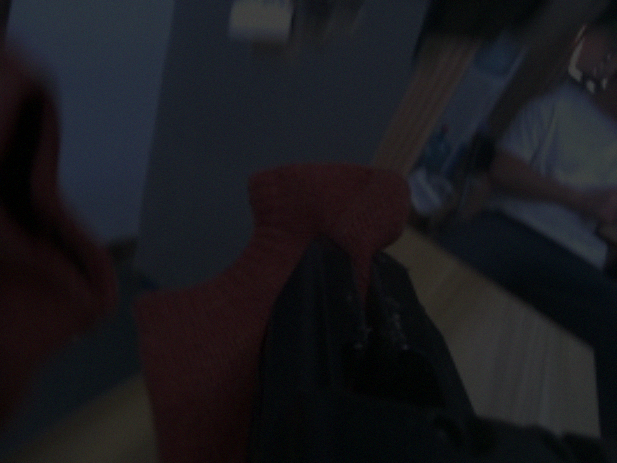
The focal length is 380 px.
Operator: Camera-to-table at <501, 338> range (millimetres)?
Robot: 403 millimetres
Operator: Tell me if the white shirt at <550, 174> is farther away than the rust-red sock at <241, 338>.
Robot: yes
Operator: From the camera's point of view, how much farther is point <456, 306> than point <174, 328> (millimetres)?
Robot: 350 millimetres
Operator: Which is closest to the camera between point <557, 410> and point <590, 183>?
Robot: point <557, 410>
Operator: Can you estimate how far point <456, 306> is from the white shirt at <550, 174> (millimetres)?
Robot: 815 millimetres
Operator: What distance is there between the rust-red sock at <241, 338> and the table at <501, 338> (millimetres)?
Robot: 397 millimetres
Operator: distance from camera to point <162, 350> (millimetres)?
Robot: 82 millimetres
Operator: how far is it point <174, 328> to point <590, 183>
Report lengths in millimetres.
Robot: 1225 millimetres
